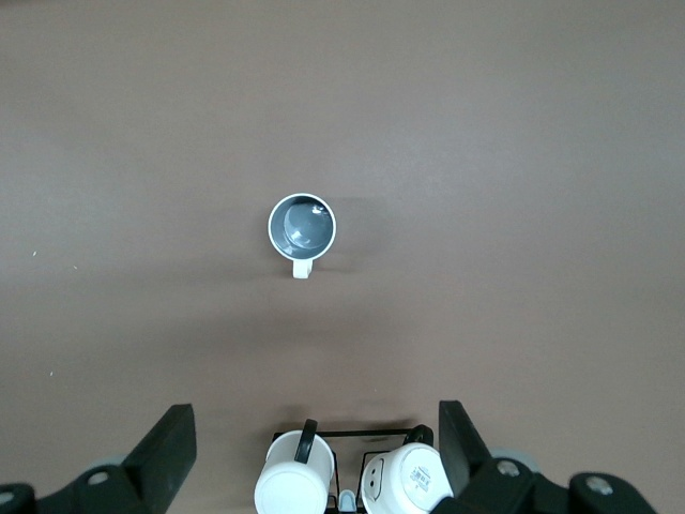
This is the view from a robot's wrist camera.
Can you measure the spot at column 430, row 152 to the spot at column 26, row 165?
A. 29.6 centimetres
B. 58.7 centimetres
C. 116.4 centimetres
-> B.
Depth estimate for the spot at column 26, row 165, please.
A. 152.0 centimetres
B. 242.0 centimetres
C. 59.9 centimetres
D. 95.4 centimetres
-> C.
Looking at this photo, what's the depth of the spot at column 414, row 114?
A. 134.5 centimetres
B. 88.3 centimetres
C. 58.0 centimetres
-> C.
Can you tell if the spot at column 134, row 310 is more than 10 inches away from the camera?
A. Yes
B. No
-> A.
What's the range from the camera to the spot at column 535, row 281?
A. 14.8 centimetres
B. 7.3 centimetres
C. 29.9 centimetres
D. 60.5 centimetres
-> D.
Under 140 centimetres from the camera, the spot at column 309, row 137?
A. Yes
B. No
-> A.
